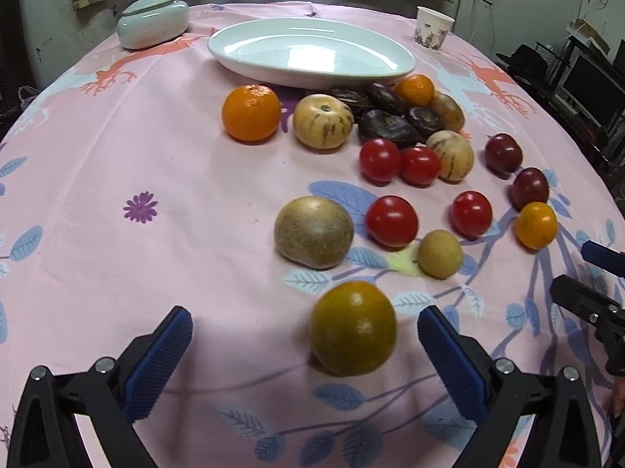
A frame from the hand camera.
Looking from the bottom of the picture upward, is the orange-yellow tomato located at (536, 224) seen later than the white jar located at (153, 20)?
no
Which direction word would mislead someone about where the white jar is relative to the orange-yellow tomato located at (536, 224), left or right?
right
If a cloth were dragged sideways across the view toward the right, which would be the final one it met, the orange-yellow tomato located at (536, 224) or the large orange located at (250, 109)?
the orange-yellow tomato
If the white jar were slid straight up to the top edge of the photo, would it still be in the left half?
yes
If the camera were focused on the brown fruit located at (312, 228), would switching to the white jar mean focusing farther away?
yes
If a depth image from this camera shows near things brighter, would the orange-yellow tomato located at (536, 224) appear darker than the white jar?
no
